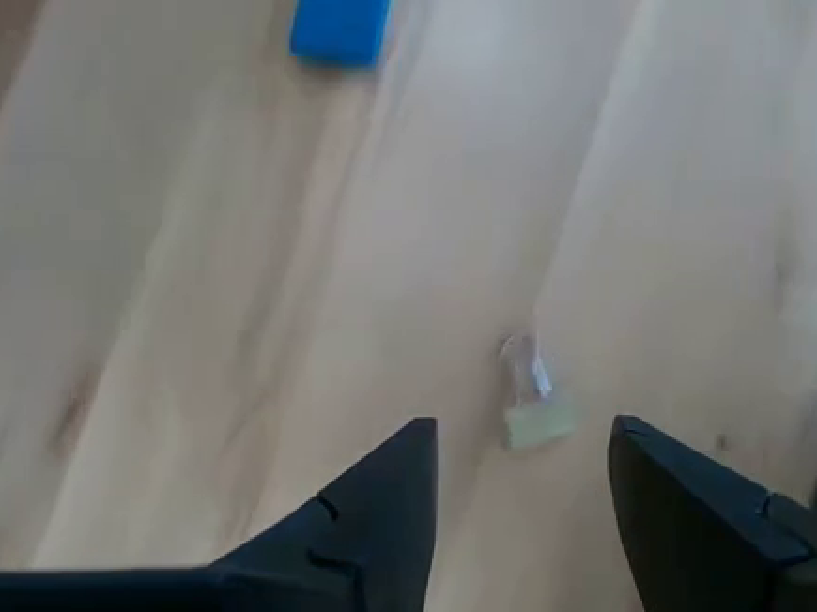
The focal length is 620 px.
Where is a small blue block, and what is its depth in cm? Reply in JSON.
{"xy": [322, 40], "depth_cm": 14.1}
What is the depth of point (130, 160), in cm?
14.3
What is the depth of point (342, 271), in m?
0.145
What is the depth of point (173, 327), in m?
0.142
